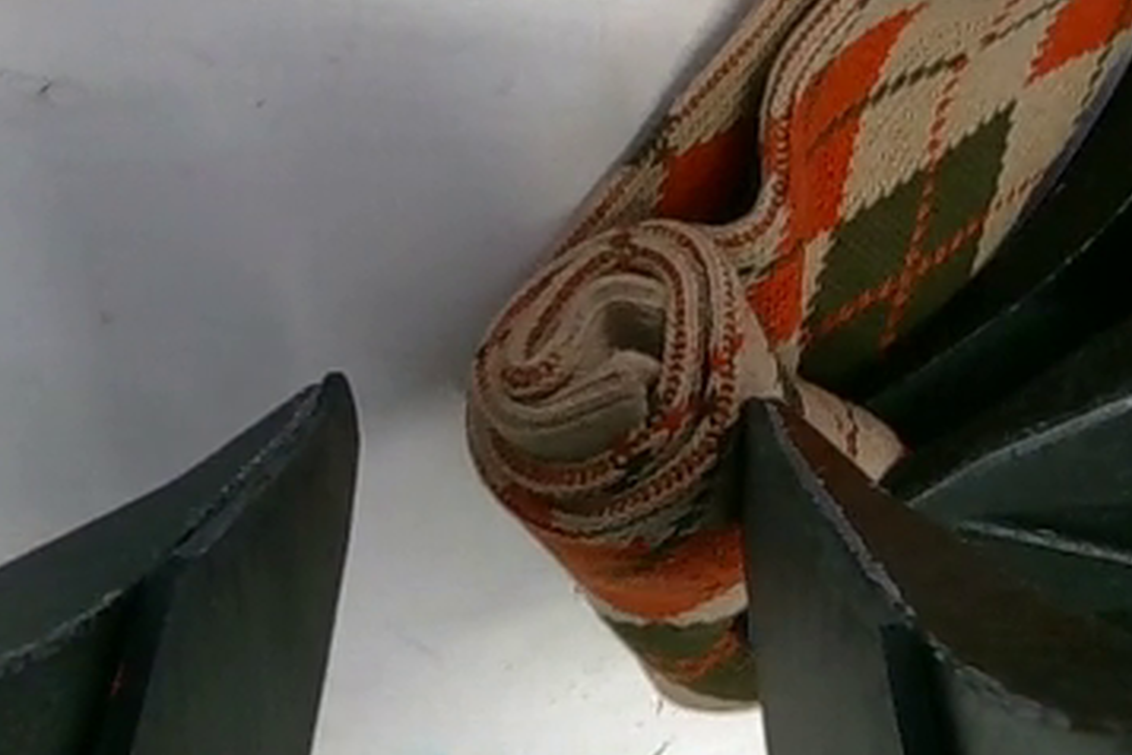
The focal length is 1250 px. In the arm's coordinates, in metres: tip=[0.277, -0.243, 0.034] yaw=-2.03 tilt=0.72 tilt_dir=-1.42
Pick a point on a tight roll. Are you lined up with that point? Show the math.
Tight roll: at (626, 385)
Where the gripper would land, going straight down: (545, 418)
Offset right in the picture ≈ 0.008 m
Offset up in the picture ≈ 0.005 m
Picture right, in the arm's axes = (cos(yaw), sin(yaw)) = (cos(-2.03), sin(-2.03)) = (-0.443, -0.896)
Picture up, in the arm's axes = (-sin(yaw), cos(yaw)) = (0.896, -0.443)
Move = offset right * picture right + offset up * picture up = 0.008 * (-0.443, -0.896) + 0.005 * (0.896, -0.443) = (0.001, -0.009) m
Target = tip + move = (0.277, -0.243) + (0.001, -0.009) = (0.278, -0.252) m
Length of the move = sqrt(0.001^2 + (-0.009)^2) = 0.009 m
Lined up (within 0.02 m)? 0.009 < 0.02, so yes
